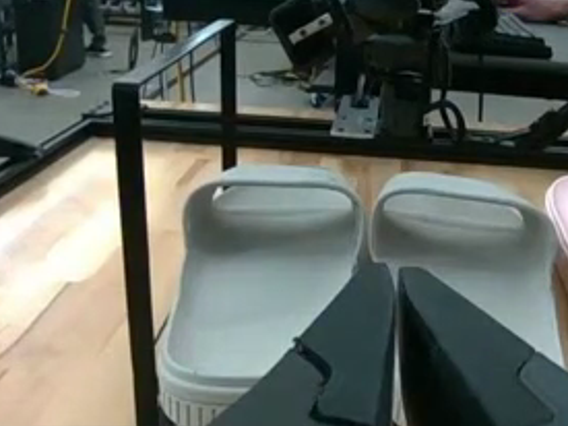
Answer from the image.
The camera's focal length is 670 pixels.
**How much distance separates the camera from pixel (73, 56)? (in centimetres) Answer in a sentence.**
Seen from the camera, pixel (73, 56) lies at a depth of 380.2 centimetres.

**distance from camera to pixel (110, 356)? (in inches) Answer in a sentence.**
Along the camera's viewing axis, pixel (110, 356) is 17.5 inches out.

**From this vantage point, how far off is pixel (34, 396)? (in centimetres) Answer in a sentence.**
Pixel (34, 396) lies at roughly 41.0 centimetres from the camera.

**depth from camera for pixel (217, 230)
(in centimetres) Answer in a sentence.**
The camera is separated from pixel (217, 230) by 38.2 centimetres.

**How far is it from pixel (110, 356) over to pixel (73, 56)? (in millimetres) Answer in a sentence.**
The direct distance between pixel (110, 356) and pixel (73, 56) works out to 3654 millimetres.

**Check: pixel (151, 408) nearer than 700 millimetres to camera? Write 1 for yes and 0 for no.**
1

